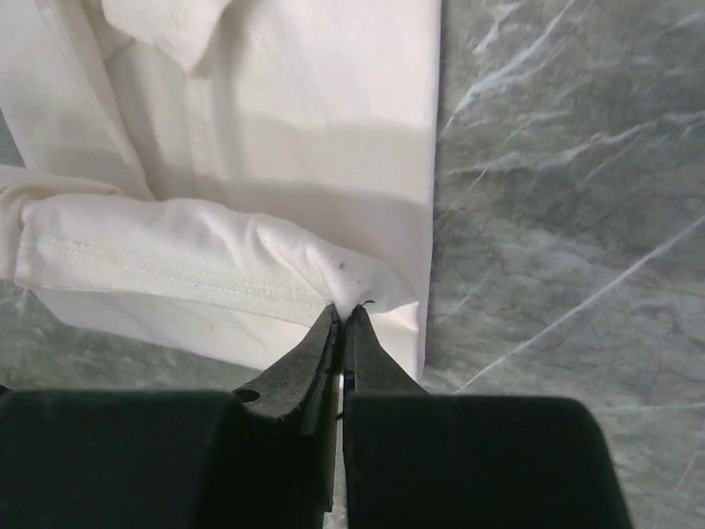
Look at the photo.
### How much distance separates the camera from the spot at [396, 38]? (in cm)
about 17.7 cm

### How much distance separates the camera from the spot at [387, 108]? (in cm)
about 19.1 cm

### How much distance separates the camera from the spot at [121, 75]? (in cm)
about 22.2 cm

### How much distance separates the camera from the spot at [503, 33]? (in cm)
about 16.7 cm

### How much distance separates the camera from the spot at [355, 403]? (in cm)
about 3.4 cm

